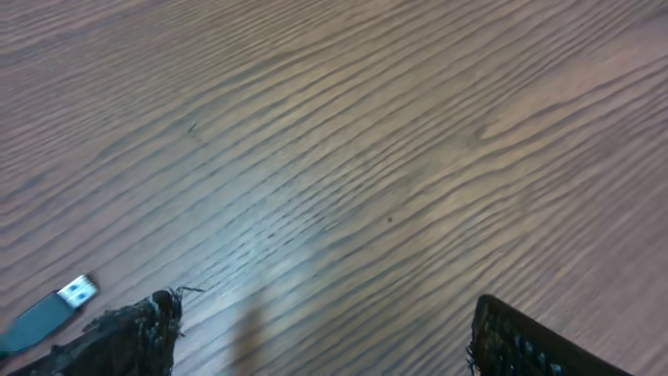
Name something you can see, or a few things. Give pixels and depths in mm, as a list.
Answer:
- small plug [54, 306]: 173 mm

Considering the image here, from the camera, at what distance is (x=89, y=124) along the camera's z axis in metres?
0.21

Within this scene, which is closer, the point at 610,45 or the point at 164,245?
the point at 164,245

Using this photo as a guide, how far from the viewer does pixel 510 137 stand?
0.753 feet

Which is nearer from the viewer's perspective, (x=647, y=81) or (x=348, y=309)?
(x=348, y=309)

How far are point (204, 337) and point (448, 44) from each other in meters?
0.25

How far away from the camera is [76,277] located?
0.597 feet

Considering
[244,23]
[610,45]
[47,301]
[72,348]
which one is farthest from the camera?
[610,45]

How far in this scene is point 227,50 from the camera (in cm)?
23.0

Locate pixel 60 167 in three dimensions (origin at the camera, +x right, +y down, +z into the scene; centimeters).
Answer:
(-16.0, -1.1, 19.8)

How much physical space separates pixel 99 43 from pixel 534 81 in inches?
11.98

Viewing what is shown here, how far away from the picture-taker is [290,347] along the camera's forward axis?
0.594ft

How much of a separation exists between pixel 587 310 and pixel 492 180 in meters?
0.09

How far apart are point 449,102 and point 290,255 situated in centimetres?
14.8

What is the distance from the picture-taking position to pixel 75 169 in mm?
199

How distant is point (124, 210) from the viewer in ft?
0.64

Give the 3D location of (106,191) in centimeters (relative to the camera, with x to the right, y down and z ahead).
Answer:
(-13.1, 0.3, 19.6)

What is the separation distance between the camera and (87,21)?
0.23 meters
